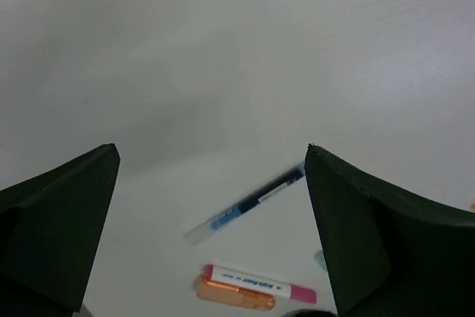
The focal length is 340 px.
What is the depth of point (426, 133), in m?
0.28
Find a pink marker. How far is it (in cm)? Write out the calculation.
Location: (219, 274)
Endpoints: (204, 270), (316, 298)
Span in the image = √((316 - 204)² + (298 - 270)²) = 115 px
Real span ≈ 12.5 cm
Depth = focal length · real span / span in the image = 340 · 12.5 / 115 = 37.0 cm
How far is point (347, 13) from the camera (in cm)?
24.8
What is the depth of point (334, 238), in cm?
11.0
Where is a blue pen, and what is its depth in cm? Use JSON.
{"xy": [213, 224], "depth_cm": 32.5}
